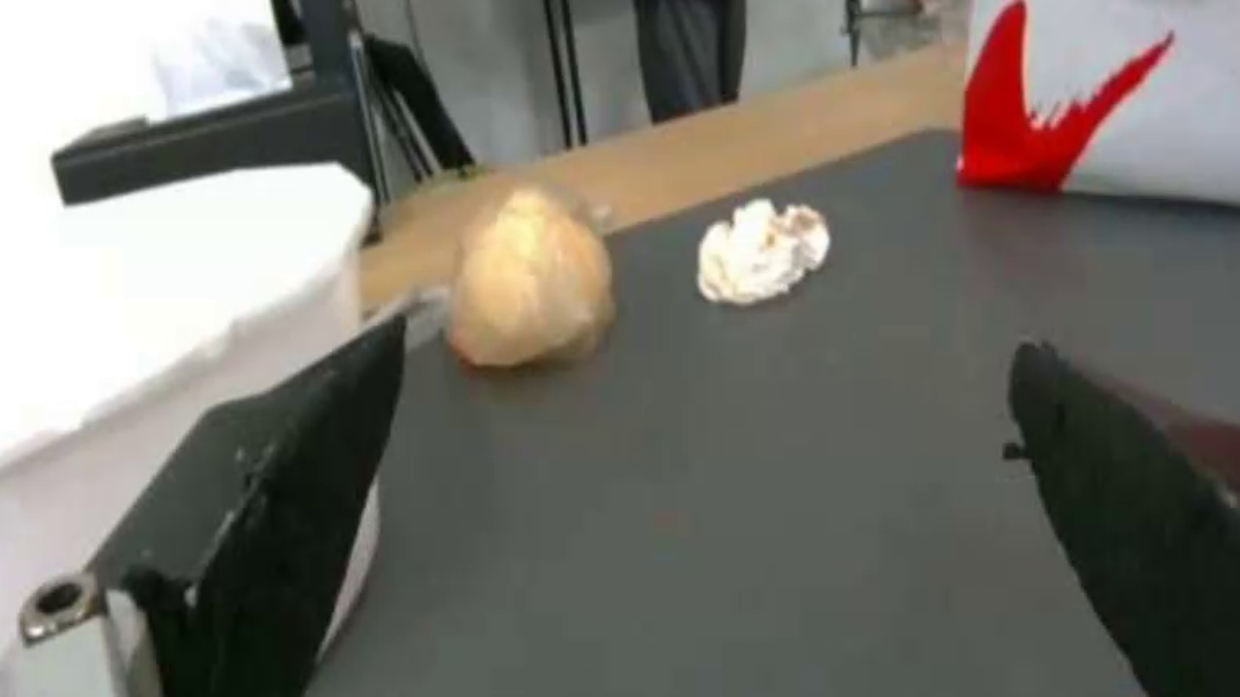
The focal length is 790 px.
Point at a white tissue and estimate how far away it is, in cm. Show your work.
Location: (755, 256)
Opposite edges: (702, 292), (815, 212)
Size in pixels = √((815 − 702)² + (292 − 212)²) = 138 px
Real size ≈ 6.7 cm
Distance = focal length × real size ÷ size in pixels = 790 × 6.7 ÷ 138 = 38.4 cm
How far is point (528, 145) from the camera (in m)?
3.025
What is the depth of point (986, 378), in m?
0.300
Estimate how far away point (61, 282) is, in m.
0.317
